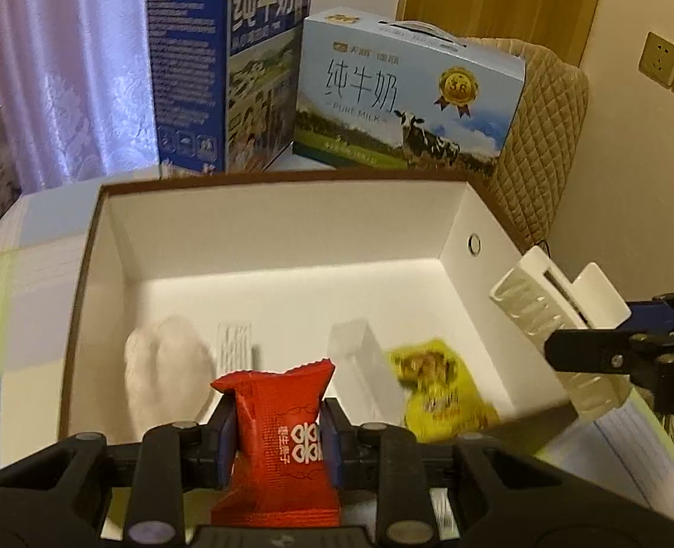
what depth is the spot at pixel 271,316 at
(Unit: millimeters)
It's roughly 401 mm from the lens.
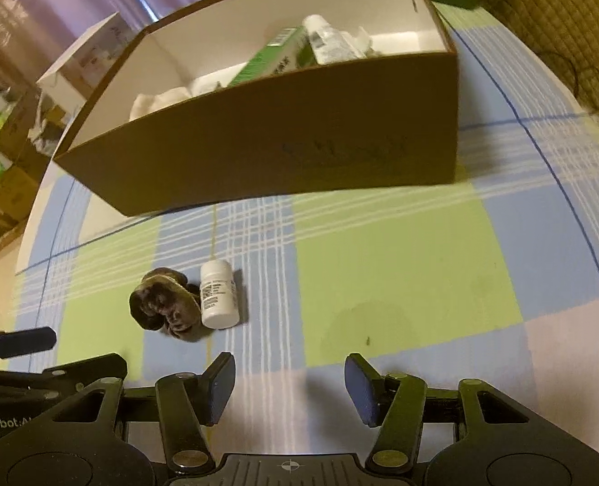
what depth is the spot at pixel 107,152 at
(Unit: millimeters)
It's roughly 248 mm from the lens.
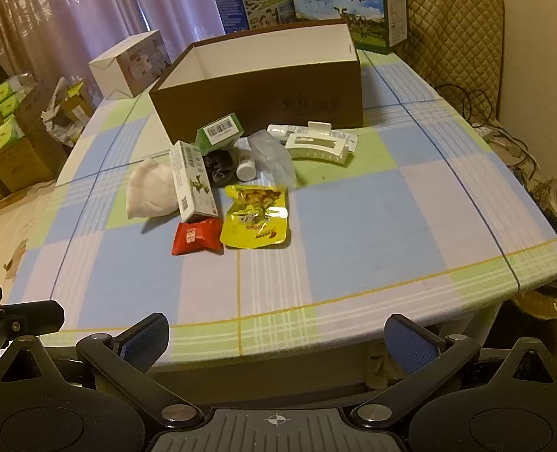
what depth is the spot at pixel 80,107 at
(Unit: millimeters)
It's roughly 1145 mm from the lens.
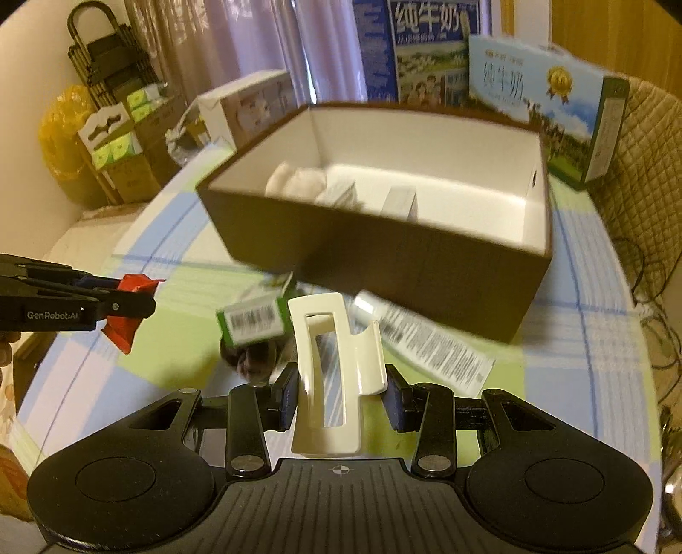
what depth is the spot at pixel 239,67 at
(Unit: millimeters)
It's roughly 1294 mm from the lens.
